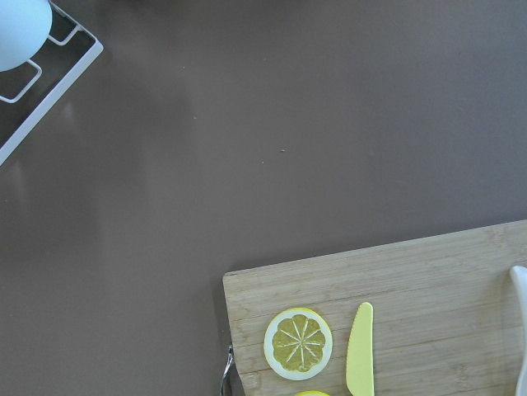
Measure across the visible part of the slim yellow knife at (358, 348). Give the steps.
Physical span ≈ 2.0 cm
Opposite edges: (348, 349), (371, 348)
Apparent span = √((371 − 348)² + (349 − 348)²) = 23 px
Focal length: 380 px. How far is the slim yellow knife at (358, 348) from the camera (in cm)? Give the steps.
Depth = focal length × physical span / apparent span = 380 × 2.0 / 23 = 33.0 cm
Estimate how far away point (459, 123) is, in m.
0.365
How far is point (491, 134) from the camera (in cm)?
36.3
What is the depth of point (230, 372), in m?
0.337
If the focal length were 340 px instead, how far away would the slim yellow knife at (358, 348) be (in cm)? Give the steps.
Depth = focal length × physical span / apparent span = 340 × 2.0 / 23 = 29.6 cm
